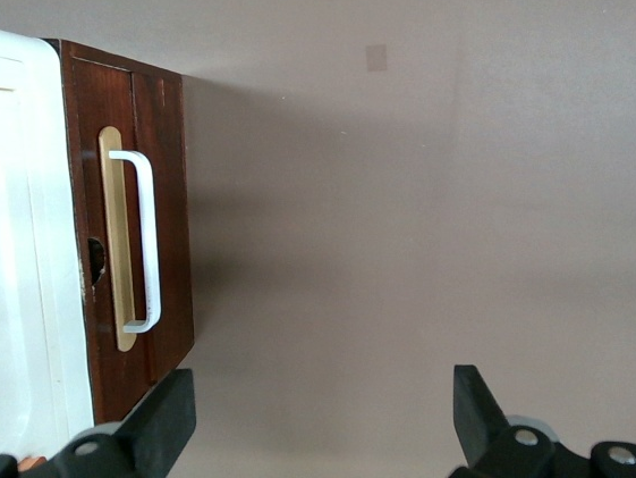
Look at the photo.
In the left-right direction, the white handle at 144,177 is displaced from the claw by 17 centimetres left.
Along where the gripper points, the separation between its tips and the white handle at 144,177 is 23 centimetres.
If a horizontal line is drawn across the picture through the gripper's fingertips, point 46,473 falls below it.
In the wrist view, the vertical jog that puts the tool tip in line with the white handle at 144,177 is 4 centimetres up.
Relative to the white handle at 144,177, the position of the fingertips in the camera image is lower.
